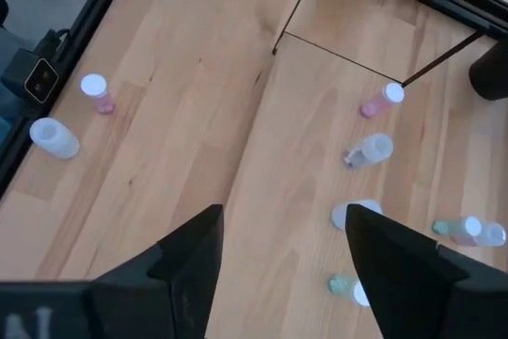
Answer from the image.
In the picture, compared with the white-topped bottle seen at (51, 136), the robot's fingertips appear lower.
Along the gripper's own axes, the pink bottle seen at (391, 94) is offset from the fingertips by 16.2 cm right, 0.9 cm up and 29.0 cm forward.
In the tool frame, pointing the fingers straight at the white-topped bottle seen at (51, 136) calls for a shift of 22.5 cm left and 2.5 cm down.
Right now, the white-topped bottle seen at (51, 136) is 31.1 cm from the gripper tips.
